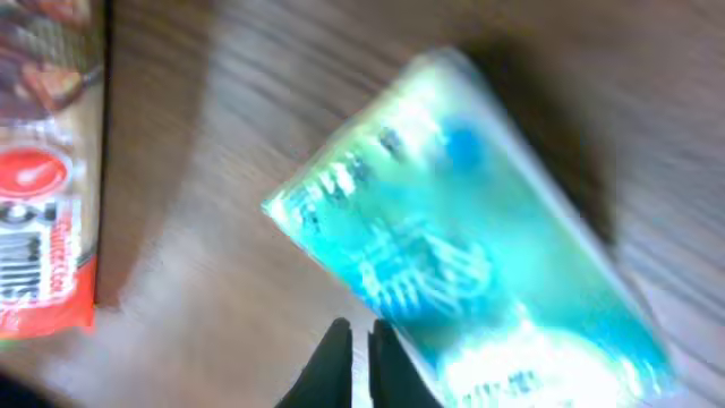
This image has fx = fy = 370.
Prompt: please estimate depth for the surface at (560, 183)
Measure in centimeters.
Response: Maybe 8.8cm.

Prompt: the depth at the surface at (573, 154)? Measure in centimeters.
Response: Estimated at 8.5cm.

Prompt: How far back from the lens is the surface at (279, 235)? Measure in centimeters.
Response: 12.4cm.

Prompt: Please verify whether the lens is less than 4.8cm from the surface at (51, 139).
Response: No.

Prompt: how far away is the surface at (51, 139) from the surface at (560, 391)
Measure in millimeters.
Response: It comes to 137mm.

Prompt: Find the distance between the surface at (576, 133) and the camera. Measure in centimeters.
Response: That's 8.2cm.

